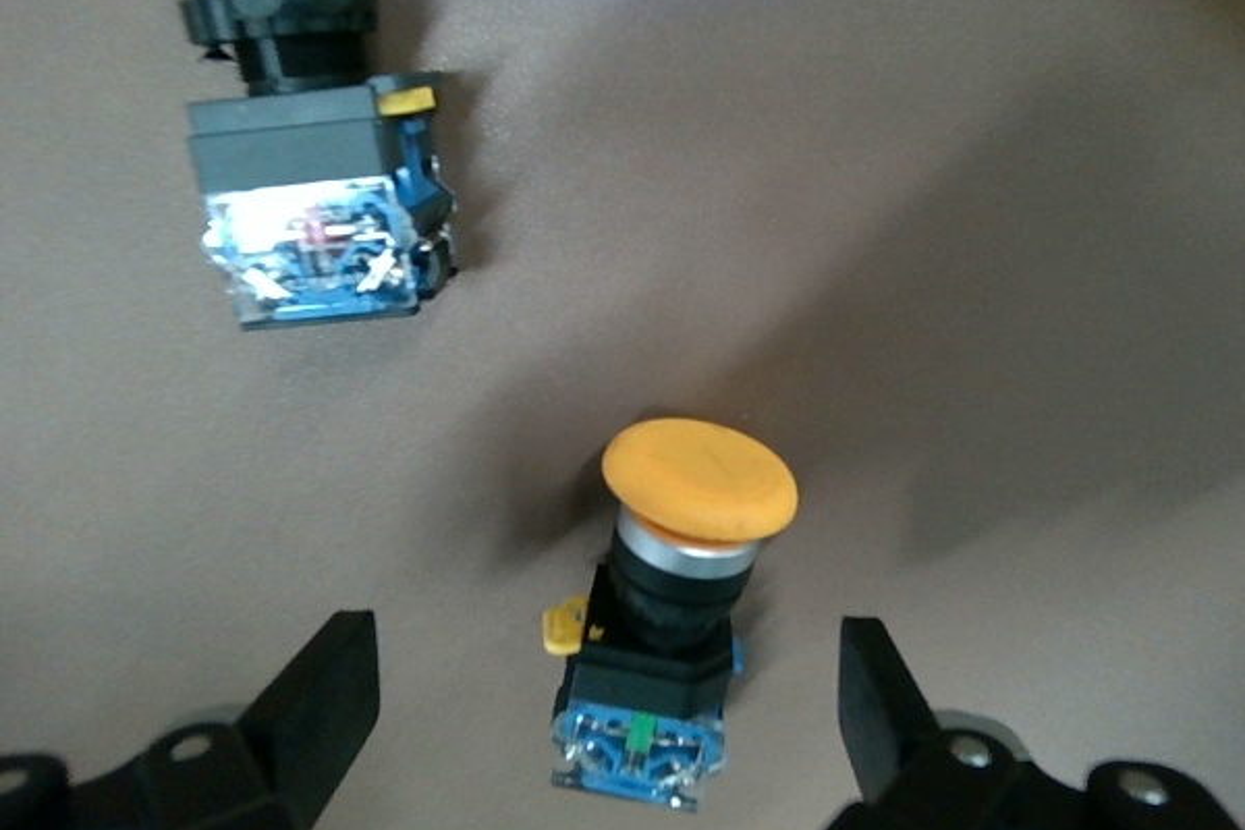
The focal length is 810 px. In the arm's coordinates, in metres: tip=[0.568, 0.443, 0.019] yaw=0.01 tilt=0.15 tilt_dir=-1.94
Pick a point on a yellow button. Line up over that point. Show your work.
Yellow button: at (660, 619)
Spot straight below the gripper: (616, 633)
Offset right in the picture ≈ 0.010 m
Offset up in the picture ≈ 0.007 m
Picture right, in the arm's axes = (cos(yaw), sin(yaw)) = (cos(0.01), sin(0.01)) = (1.000, 0.010)
Picture up, in the arm's axes = (-sin(yaw), cos(yaw)) = (-0.010, 1.000)
Move = offset right × picture right + offset up × picture up = 0.010 × (1.000, 0.010) + 0.007 × (-0.010, 1.000) = (0.010, 0.007) m
Target = tip + move = (0.568, 0.443) + (0.010, 0.007) = (0.578, 0.450) m
Distance to move = √(0.010² + 0.007²) = 0.012 m
Lined up already (within 0.02 m)? 0.012 < 0.02, so yes
